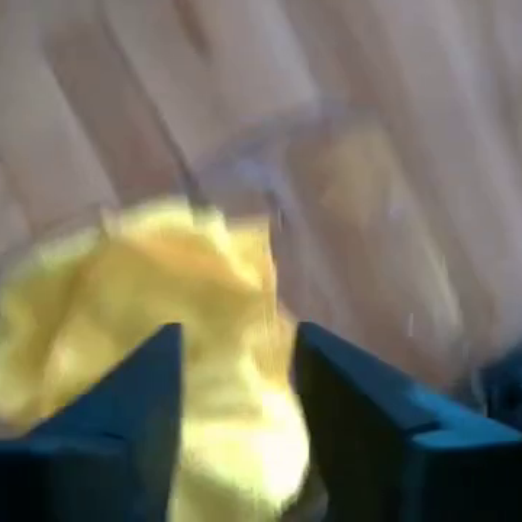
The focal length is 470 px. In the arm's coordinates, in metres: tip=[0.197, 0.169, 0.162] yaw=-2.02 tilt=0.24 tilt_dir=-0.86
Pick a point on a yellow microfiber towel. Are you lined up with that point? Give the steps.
Yellow microfiber towel: at (168, 267)
Where the gripper would land: (199, 265)
Offset right in the image ≈ -0.015 m
Offset up in the image ≈ -0.001 m
Image right, in the arm's axes = (cos(yaw), sin(yaw)) = (cos(-2.02), sin(-2.02)) = (-0.434, -0.901)
Image up, in the arm's axes = (-sin(yaw), cos(yaw)) = (0.901, -0.434)
Move = offset right * image right + offset up * image up = -0.015 * (-0.434, -0.901) + (-0.001) * (0.901, -0.434) = (0.006, 0.014) m
New position = tip + move = (0.197, 0.169) + (0.006, 0.014) = (0.203, 0.183) m
Distance to move = sqrt(0.006^2 + 0.014^2) = 0.015 m
Lined up (within 0.02 m)? 0.015 < 0.02, so yes
